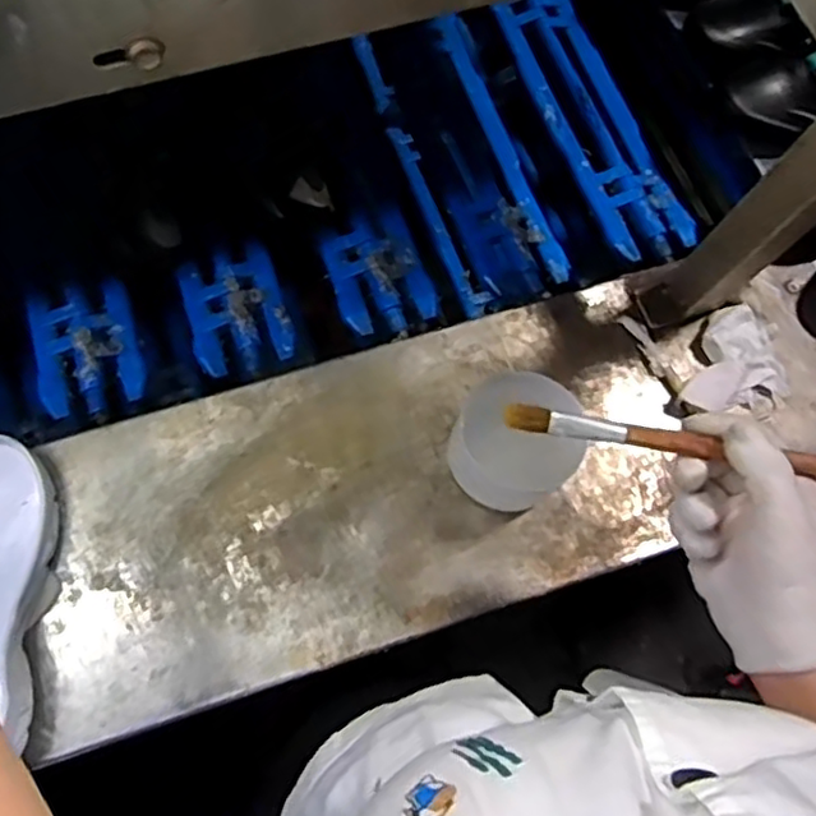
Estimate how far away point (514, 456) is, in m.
0.551
